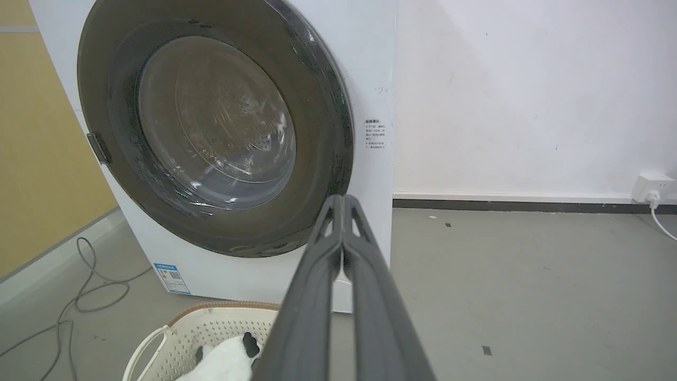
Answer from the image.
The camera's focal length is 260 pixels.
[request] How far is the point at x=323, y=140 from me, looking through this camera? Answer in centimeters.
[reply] ~38.3 centimeters
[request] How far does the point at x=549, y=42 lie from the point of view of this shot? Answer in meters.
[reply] ~0.709 meters
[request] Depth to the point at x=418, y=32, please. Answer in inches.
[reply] ~29.7 inches
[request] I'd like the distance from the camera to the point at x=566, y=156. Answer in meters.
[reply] ~0.851 meters
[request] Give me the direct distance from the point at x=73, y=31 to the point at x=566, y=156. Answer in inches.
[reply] ~51.5 inches
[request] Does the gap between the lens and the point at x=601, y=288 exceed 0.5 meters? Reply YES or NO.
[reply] YES
